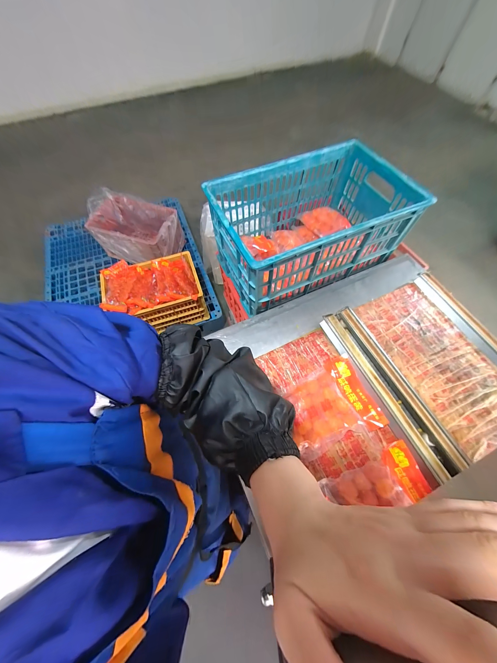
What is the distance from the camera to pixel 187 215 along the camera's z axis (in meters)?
1.932

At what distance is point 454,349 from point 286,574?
23.38 inches

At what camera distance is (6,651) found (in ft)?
0.377

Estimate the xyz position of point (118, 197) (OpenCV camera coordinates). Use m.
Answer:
(-0.850, -0.880, 1.435)

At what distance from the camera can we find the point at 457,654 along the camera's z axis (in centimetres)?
6.6

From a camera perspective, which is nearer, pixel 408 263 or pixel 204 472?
pixel 204 472

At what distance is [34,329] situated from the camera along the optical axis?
0.569ft

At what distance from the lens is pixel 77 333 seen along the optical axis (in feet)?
0.636

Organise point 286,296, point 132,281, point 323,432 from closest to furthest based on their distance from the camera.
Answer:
point 323,432 → point 286,296 → point 132,281

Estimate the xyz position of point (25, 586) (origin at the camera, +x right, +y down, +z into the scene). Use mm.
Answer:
(-133, 152, 131)

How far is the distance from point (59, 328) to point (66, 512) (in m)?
0.136

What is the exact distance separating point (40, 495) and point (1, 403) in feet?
0.211

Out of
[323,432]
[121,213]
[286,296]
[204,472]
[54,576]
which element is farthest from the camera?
[121,213]

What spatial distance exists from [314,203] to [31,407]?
2.773 ft

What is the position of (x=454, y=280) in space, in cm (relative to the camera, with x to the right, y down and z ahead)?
(143.0, -35.3, 152.4)

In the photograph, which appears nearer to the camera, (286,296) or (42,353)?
(42,353)

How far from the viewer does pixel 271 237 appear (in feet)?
2.473

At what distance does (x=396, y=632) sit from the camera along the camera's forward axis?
80 mm

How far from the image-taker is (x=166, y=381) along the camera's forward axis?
0.242 metres

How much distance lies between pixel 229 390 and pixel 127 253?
4.936 ft

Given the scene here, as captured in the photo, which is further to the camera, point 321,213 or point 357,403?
point 321,213

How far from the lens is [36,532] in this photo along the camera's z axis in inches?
5.31
